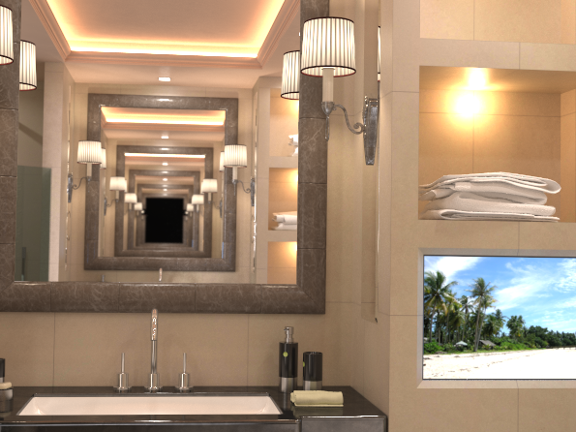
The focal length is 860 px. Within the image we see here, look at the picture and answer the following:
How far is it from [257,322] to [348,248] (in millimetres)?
396

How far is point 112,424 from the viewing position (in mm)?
2285

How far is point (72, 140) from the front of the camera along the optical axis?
2.80 meters

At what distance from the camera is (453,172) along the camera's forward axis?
113 inches

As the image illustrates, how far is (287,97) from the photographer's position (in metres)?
2.91

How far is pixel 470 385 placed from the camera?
2.49 metres

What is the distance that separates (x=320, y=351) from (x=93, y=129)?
1.07 m

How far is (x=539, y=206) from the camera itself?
254 cm

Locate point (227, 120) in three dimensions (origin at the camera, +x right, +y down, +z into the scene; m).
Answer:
(-0.21, -0.32, 2.88)

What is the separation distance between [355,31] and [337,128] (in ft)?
1.12

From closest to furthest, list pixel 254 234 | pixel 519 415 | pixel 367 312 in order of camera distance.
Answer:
pixel 519 415
pixel 367 312
pixel 254 234

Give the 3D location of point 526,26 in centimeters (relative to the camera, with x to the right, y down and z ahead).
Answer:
(80, -64, 293)

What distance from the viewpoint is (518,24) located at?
2928 mm

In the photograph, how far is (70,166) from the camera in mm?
2801

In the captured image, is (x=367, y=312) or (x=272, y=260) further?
(x=272, y=260)

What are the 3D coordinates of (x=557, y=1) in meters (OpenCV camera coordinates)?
(0.91, -0.73, 2.95)

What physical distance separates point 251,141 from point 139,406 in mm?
936

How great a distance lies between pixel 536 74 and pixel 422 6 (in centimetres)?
49

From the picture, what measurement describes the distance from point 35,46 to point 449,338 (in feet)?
5.30

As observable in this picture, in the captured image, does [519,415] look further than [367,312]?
No

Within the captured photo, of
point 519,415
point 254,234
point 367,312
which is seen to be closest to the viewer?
point 519,415

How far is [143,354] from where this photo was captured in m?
2.84

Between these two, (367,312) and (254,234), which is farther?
(254,234)
